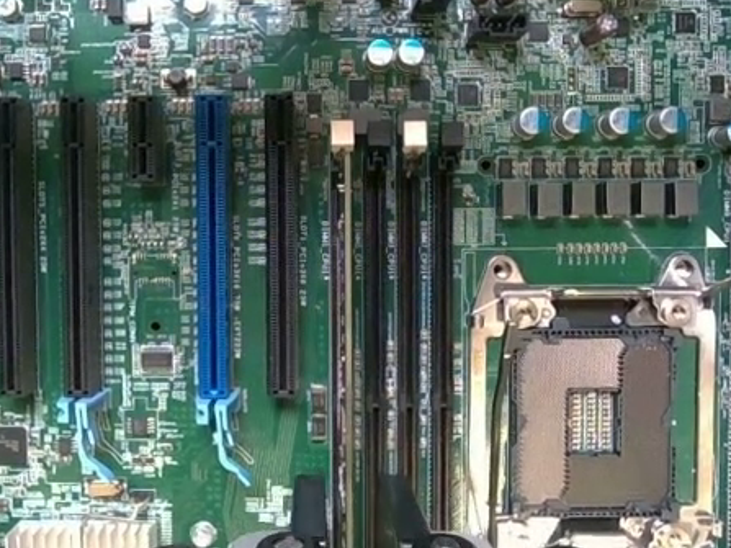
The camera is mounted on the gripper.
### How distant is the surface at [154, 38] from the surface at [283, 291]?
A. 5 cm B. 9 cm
B.

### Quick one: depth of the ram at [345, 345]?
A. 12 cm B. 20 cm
B.

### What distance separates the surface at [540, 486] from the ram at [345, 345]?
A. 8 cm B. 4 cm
A.

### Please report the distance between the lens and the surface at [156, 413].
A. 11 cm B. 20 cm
B.

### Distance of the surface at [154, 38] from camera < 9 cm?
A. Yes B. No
B.

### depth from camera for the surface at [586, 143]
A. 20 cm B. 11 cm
A.

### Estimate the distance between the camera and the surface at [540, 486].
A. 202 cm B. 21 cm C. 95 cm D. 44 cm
B.

